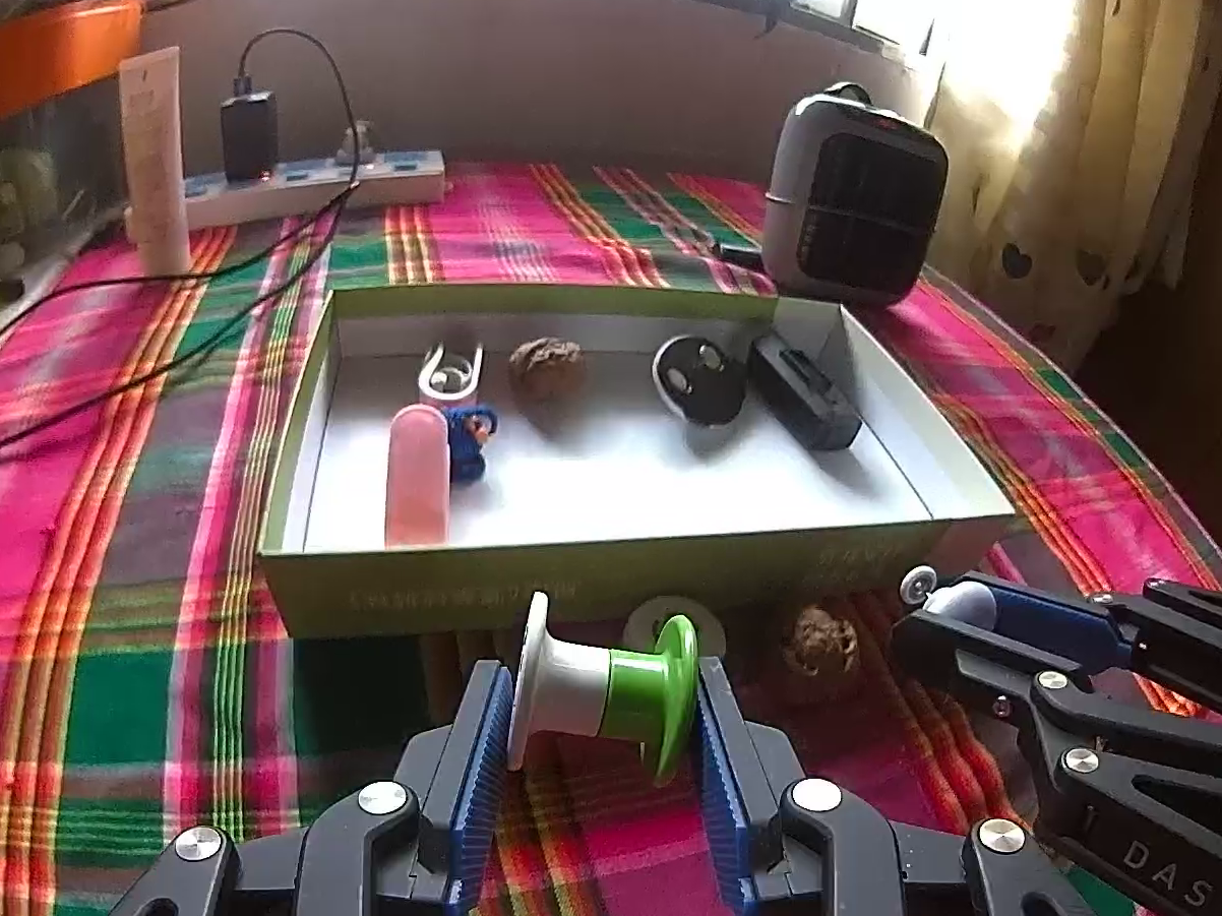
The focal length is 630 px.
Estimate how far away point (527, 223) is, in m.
0.40
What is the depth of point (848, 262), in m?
0.35
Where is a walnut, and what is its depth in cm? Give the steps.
Pixel: (547, 369)
Opposite edges: (509, 374), (584, 363)
Span in the image = √((584 − 509)² + (374 − 363)²) = 76 px
True span ≈ 2.9 cm
Depth = focal length × true span ÷ span in the image = 630 × 2.9 ÷ 76 = 24.0 cm
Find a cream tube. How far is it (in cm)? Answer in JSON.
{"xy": [158, 223], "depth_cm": 27.1}
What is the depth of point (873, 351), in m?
0.26
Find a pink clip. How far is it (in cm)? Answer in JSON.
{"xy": [418, 438], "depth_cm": 17.6}
